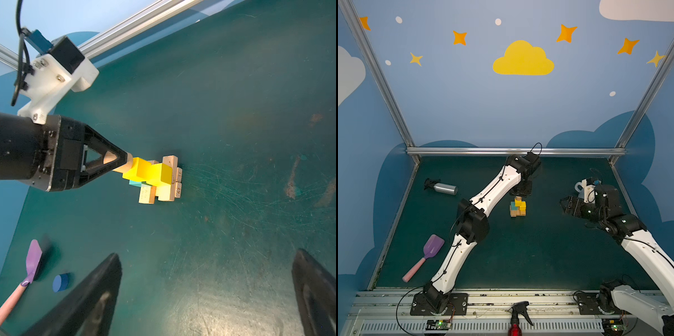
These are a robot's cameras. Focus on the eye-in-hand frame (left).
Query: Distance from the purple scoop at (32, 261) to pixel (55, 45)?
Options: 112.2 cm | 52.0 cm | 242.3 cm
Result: 52.0 cm
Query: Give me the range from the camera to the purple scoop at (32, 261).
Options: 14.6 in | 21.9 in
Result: 21.9 in
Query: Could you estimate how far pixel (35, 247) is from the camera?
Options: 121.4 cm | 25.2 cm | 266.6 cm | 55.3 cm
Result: 55.3 cm
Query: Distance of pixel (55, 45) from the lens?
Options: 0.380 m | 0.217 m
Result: 0.217 m
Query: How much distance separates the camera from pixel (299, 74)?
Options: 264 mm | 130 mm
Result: 264 mm
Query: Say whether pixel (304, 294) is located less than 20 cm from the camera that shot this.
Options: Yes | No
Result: Yes
